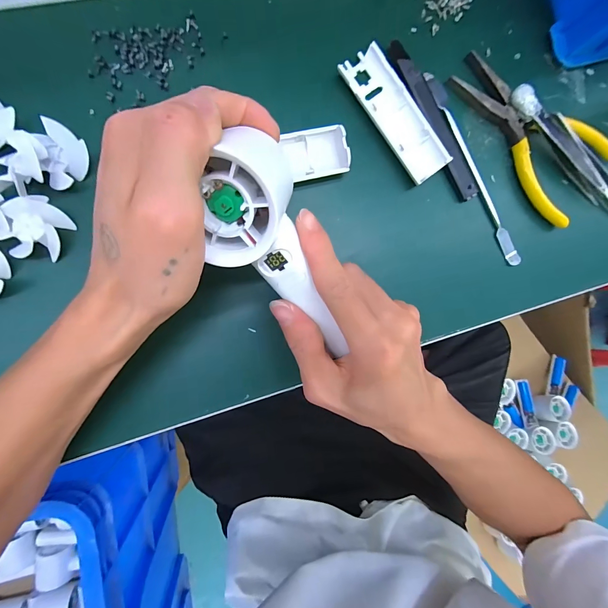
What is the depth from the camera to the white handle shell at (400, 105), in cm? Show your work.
Edge pixels: (357, 54), (438, 172)
True size across the line of sight ≈ 10.8 cm
Apparent size = √((438 - 357)² + (172 - 54)²) = 143 px
Focal length ≈ 320 px
Distance = focal length · true size / apparent size = 320 · 10.8 / 143 = 24.2 cm
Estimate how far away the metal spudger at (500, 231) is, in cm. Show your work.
Edge pixels: (429, 72), (516, 265)
True size across the line of sight ≈ 17.1 cm
Apparent size = √((516 - 429)² + (265 - 72)²) = 212 px
Distance = focal length · true size / apparent size = 320 · 17.1 / 212 = 25.8 cm
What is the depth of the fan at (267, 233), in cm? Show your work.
Edge pixels: (263, 131), (333, 357)
True size across the line of sight ≈ 13.1 cm
Apparent size = √((333 - 263)² + (357 - 131)²) = 237 px
Distance = focal length · true size / apparent size = 320 · 13.1 / 237 = 17.7 cm
